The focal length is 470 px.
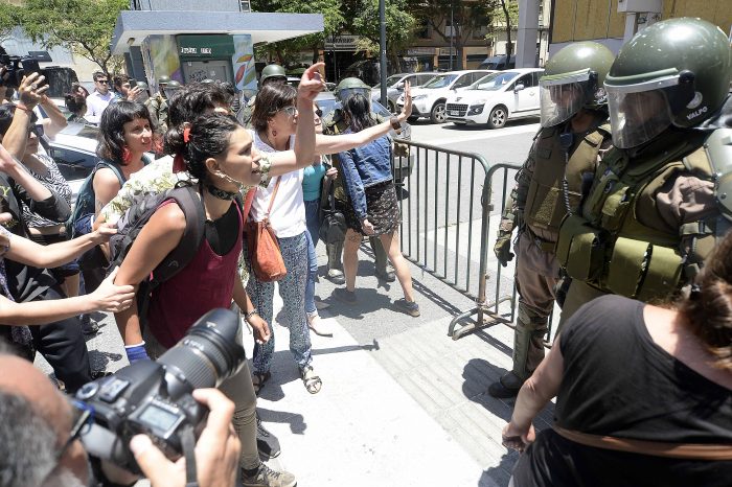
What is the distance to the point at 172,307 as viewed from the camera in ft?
6.30

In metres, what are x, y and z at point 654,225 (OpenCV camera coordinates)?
(1.04, -0.07, 1.69)

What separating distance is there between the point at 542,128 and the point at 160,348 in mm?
2207

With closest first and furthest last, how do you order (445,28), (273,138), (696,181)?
(696,181), (273,138), (445,28)

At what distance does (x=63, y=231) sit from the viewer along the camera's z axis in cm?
325

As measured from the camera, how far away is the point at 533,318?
2705 millimetres

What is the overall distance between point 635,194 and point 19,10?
1353 inches

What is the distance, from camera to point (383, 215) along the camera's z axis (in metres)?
3.73

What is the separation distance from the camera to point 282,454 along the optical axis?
8.24ft

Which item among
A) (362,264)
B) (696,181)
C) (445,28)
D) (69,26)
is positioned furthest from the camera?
(445,28)

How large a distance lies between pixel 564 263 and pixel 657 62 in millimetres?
832

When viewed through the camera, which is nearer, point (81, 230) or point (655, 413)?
point (655, 413)

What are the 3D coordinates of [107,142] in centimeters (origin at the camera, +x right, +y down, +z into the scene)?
(-149, -58, 271)

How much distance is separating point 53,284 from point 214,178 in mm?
1227

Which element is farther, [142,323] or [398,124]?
[398,124]

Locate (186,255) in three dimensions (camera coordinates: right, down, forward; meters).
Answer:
(-0.67, 0.05, 1.76)

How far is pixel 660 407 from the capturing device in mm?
1010

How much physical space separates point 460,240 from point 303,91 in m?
3.47

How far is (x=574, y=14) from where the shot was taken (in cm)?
2350

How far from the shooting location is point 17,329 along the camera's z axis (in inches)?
85.3

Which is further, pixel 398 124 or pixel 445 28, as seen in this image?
pixel 445 28

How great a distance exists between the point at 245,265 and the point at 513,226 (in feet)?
5.35

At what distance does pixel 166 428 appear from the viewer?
2.84ft
